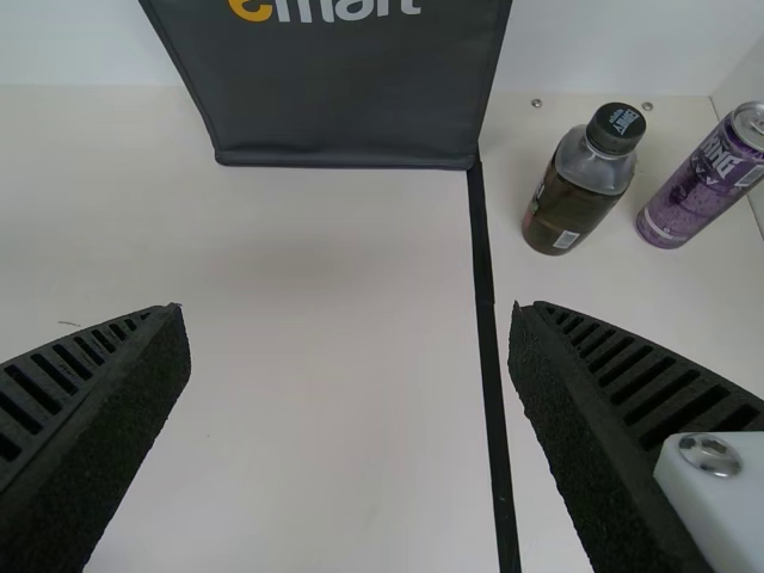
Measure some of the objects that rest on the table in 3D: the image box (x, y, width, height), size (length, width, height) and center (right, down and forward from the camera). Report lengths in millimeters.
brown plastic bottle: [523, 103, 123, 152], [64, 47, 169], [175, -84, 429] mm

